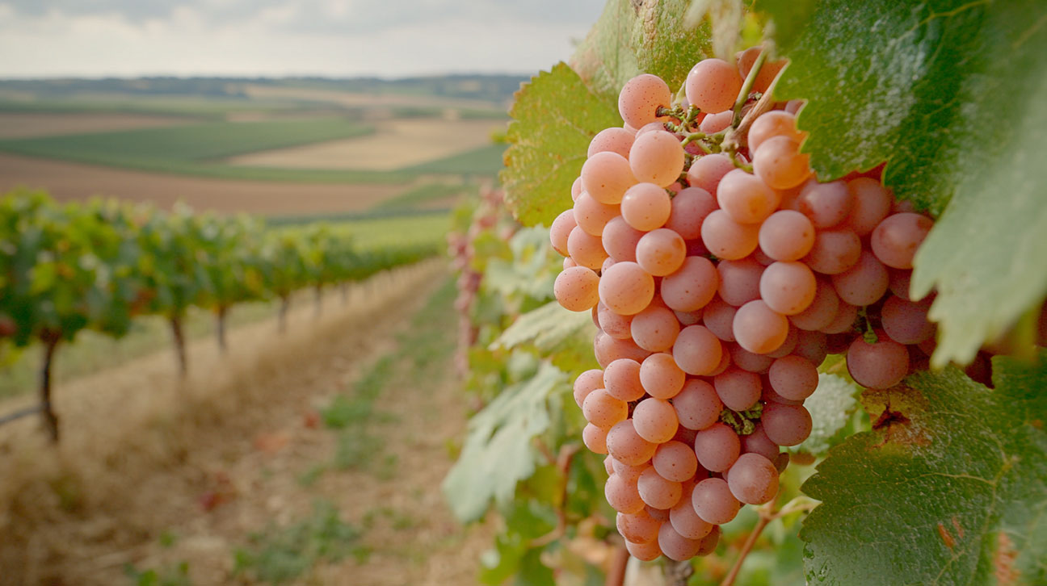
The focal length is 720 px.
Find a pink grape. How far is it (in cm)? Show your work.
Location: (877, 362)
Edges: (847, 360), (908, 364)
Size in the image = √((908 - 847)² + (364 - 360)²) = 61 px
True size ≈ 1.7 cm
Depth = focal length · true size / size in the image = 720 · 1.7 / 61 = 20.1 cm
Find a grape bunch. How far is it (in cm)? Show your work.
Location: (721, 296)
Edges: (688, 556), (755, 49)
Size in the image = √((755 - 688)² + (556 - 49)²) = 511 px
True size ≈ 14.7 cm
Depth = focal length · true size / size in the image = 720 · 14.7 / 511 = 20.7 cm
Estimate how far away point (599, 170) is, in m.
0.210
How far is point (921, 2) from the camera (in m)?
0.175
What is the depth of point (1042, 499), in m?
0.189
